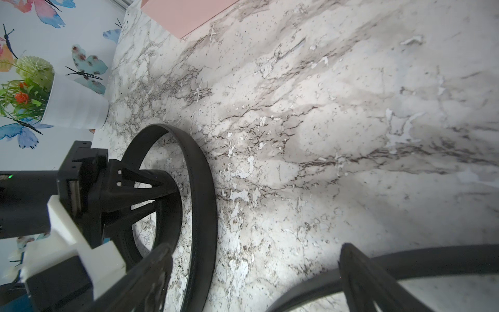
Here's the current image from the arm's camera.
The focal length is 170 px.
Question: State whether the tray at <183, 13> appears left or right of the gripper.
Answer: For the tray at <183, 13>, it's left.

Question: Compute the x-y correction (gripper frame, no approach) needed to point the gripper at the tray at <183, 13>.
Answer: You'd move 109 millimeters to the left and 151 millimeters up.

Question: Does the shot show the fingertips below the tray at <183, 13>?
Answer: Yes.

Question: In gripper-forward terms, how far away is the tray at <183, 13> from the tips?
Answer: Looks like 276 millimeters.

